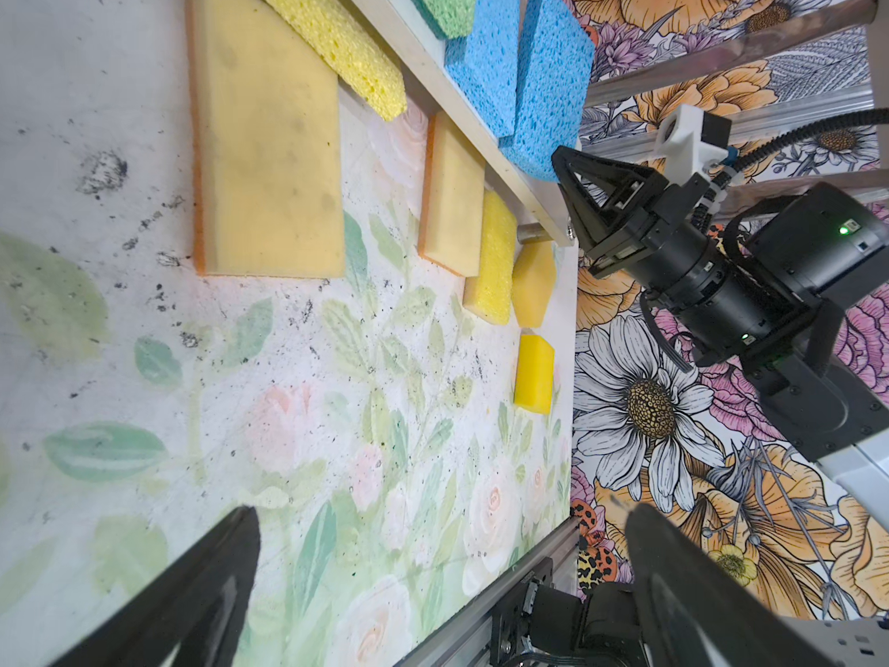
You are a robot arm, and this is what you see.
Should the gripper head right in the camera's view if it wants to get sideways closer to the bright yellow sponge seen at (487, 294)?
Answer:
Yes
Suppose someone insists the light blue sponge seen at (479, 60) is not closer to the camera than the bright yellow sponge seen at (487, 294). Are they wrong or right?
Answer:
Wrong
